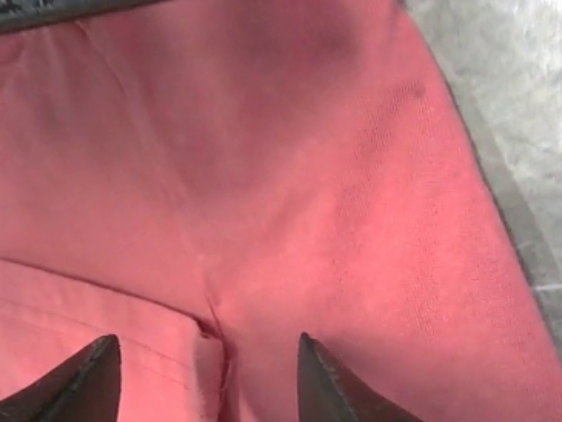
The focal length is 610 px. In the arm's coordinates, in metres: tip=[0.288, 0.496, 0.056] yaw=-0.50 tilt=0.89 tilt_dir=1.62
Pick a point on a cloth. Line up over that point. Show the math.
Cloth: pixel (207, 177)
Where the gripper would land: (259, 328)
Error right in the image ~ -0.014 m
Error up in the image ~ 0.042 m
Image right, in the arm's axes = (cos(yaw), sin(yaw)) = (cos(-0.50), sin(-0.50)) = (0.878, -0.479)
Image up, in the arm's axes = (-sin(yaw), cos(yaw)) = (0.479, 0.878)
Move = error right * image right + error up * image up = -0.014 * (0.878, -0.479) + 0.042 * (0.479, 0.878) = (0.008, 0.044) m
New position = tip + move = (0.288, 0.496) + (0.008, 0.044) = (0.296, 0.540) m
Length of the move = sqrt(0.008**2 + 0.044**2) = 0.045 m
Lined up already (within 0.02 m)? 0.045 >= 0.02, so no
